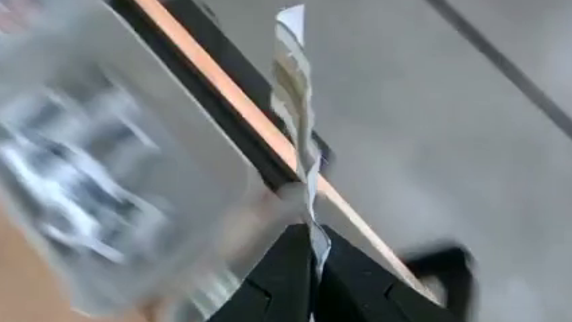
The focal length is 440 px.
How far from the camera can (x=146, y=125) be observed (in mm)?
362

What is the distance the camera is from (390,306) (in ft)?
0.215

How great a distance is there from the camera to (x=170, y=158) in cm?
35.8

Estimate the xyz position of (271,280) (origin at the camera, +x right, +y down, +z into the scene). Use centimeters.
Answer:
(-0.3, 2.0, 7.4)

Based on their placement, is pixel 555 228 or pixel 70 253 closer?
pixel 70 253

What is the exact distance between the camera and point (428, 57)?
5.158ft

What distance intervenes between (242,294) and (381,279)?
0.95 inches

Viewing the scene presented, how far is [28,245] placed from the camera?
1.037 feet

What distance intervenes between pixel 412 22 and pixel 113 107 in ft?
4.804

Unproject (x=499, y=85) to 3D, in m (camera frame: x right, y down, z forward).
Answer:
(0.773, -0.272, 1.605)

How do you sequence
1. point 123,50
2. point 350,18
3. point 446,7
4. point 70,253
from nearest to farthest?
point 70,253 → point 123,50 → point 350,18 → point 446,7

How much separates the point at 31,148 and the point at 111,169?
0.189ft

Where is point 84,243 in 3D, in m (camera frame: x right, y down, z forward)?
(-0.144, 0.058, 0.304)

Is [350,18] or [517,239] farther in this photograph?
[350,18]

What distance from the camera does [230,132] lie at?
1.189 feet

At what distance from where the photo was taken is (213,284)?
1.011ft

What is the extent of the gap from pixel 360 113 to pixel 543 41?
2.953 feet

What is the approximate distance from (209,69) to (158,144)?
85 mm

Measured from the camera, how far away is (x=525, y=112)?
5.209ft

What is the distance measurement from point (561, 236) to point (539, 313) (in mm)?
280

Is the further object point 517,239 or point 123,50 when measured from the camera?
point 517,239

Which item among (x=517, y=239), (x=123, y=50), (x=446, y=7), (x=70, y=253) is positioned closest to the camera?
(x=70, y=253)

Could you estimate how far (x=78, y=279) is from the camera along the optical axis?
1.009 ft
